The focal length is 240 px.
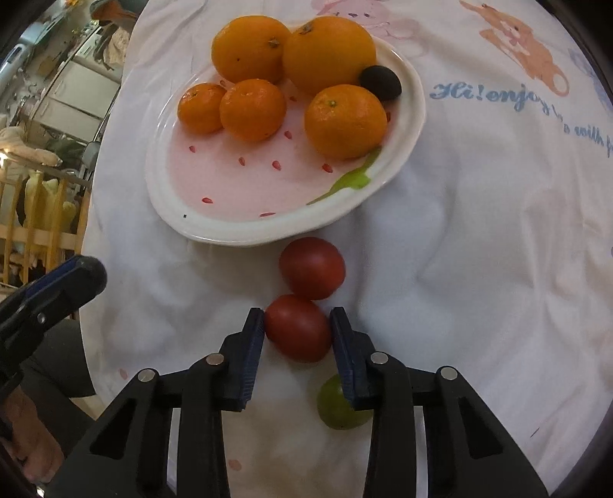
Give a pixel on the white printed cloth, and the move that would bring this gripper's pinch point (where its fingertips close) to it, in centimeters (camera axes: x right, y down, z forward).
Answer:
(478, 238), offset (8.9, -4.5, -3.7)

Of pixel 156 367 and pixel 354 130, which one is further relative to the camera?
pixel 156 367

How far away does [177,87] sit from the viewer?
171 mm

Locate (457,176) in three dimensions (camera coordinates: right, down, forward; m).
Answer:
(0.086, -0.042, 0.100)

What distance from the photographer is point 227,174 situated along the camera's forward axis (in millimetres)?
152

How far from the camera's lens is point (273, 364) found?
124 mm

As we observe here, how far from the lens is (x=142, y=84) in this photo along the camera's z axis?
0.606ft

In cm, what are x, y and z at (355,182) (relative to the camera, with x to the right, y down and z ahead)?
(2.8, -3.5, 10.7)

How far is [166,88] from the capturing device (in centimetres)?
17.6

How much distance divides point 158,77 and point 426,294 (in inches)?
13.16

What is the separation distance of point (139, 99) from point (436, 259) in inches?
12.66

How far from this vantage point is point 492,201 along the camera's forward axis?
0.290 ft

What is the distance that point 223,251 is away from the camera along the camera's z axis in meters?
0.141

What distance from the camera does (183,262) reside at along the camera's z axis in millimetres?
149

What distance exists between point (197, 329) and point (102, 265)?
7.5 centimetres

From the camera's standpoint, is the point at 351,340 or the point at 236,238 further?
the point at 236,238

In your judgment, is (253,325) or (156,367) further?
(156,367)

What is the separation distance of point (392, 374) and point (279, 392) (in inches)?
3.10
